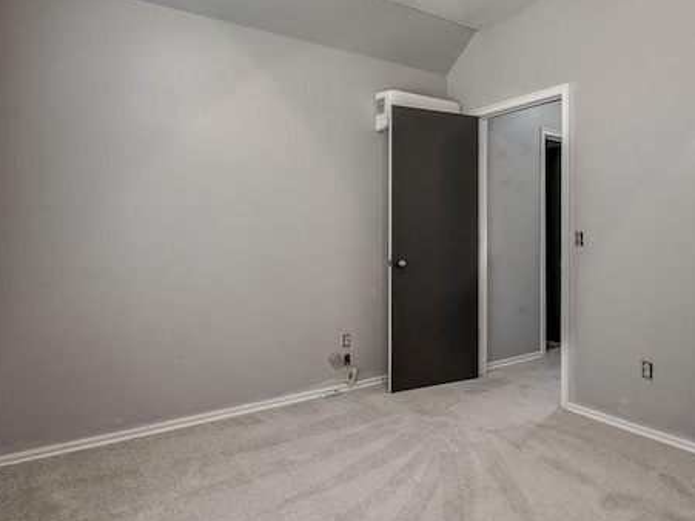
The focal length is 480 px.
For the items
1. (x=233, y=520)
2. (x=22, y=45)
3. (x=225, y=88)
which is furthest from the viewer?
(x=225, y=88)

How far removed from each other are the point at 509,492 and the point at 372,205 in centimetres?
213

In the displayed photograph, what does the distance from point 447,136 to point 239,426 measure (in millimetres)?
2423

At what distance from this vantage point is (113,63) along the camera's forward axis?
8.74 ft

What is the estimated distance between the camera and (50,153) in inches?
100

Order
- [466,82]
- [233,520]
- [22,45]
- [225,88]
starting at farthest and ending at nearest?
[466,82] > [225,88] > [22,45] > [233,520]

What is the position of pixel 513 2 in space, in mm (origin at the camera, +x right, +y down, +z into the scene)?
(1131, -1749, 3073)

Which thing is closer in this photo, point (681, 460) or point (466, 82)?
point (681, 460)

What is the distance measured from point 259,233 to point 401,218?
989 mm

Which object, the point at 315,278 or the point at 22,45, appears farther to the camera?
the point at 315,278

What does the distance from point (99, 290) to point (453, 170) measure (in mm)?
2446

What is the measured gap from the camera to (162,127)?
2806mm

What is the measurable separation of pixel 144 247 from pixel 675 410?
3038 millimetres

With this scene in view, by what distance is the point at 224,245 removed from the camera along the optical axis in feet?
9.89

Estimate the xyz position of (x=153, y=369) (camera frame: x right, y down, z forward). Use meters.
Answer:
(-1.10, 0.61, 2.84)

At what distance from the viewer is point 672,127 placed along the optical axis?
2.39m

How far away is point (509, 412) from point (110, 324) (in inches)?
94.3

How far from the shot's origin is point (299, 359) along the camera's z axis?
3.30 metres

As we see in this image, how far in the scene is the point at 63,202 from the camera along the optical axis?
8.50 ft

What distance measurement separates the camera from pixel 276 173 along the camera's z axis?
3.16m

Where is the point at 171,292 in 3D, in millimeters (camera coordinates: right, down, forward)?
(-1012, 178, 2872)

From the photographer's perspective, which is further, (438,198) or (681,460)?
(438,198)

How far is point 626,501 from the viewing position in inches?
77.0
